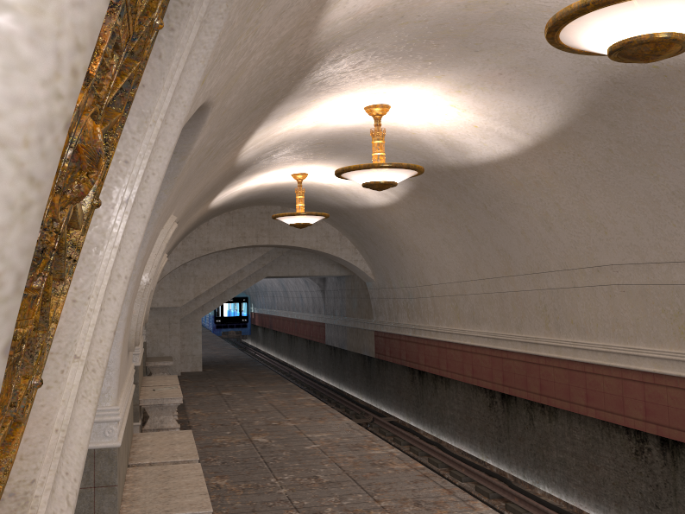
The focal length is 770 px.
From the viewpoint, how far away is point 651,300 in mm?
8439

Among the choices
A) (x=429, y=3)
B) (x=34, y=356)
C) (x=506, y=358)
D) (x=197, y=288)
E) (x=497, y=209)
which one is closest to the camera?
(x=34, y=356)

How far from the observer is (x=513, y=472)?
1216 centimetres

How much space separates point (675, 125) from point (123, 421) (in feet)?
17.0

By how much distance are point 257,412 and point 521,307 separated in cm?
460

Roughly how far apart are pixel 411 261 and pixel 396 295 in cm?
200

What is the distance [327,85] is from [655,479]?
225 inches

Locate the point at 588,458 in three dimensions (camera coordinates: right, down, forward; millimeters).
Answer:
(3168, 2583, 10060)

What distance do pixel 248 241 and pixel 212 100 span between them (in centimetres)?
1422

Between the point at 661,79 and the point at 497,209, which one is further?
the point at 497,209

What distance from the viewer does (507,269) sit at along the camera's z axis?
454 inches

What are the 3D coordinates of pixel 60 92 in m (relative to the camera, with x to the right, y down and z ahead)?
(-0.11, -0.06, 0.29)

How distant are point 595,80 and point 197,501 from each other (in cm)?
477

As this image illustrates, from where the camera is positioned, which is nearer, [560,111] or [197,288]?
[560,111]

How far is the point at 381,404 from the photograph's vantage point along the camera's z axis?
62.8 ft

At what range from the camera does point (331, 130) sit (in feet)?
32.0

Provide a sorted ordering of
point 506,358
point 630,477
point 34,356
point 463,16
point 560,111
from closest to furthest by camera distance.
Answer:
point 34,356 < point 463,16 < point 560,111 < point 630,477 < point 506,358

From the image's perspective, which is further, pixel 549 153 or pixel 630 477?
pixel 630 477

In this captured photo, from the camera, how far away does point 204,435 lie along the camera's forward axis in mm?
10653

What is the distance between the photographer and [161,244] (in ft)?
20.4

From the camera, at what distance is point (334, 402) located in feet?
67.9

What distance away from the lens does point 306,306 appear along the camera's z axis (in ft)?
90.9

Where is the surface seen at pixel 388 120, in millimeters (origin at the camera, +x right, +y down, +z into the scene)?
(562, -1662, 9289)
